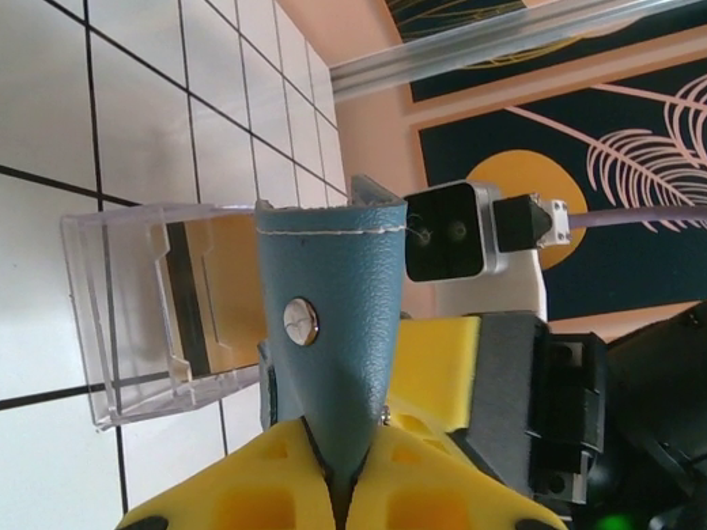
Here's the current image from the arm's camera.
> Find the distance between pixel (90, 507) and the camera. A rough figure will do. Spell it out.
Ten inches.
> How far into the scene is pixel (381, 500), counting from the camera? A rough figure will do. Spell it out.
Three inches.
> how far away is pixel (90, 507) from pixel (544, 40)
A rough figure will do. Spell it out.
Thirty-one inches.
> Give an estimate of the distance between pixel (351, 354) and pixel (15, 310). A rough figure will do. Spell it out.
Eight inches.
> Tell me the distance between the camera and pixel (544, 40). A rough figure will do. Spell it out.
Thirty inches.
> how far away is pixel (351, 354) from the camera in this shot
A rough figure will do. Spell it out.
Three inches.
> How far away from the viewer does pixel (15, 310) sit? A rough figure will do. Spell it out.
Nine inches.
